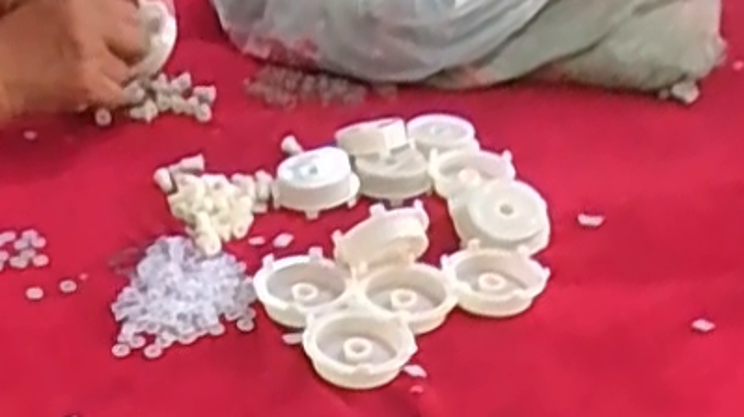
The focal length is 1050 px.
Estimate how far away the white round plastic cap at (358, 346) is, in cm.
57.3
